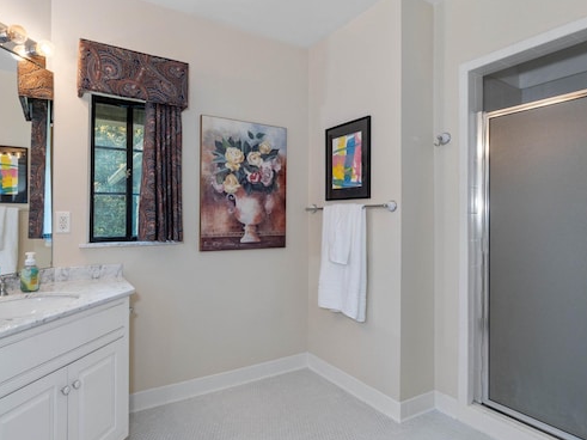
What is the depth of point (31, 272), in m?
1.680
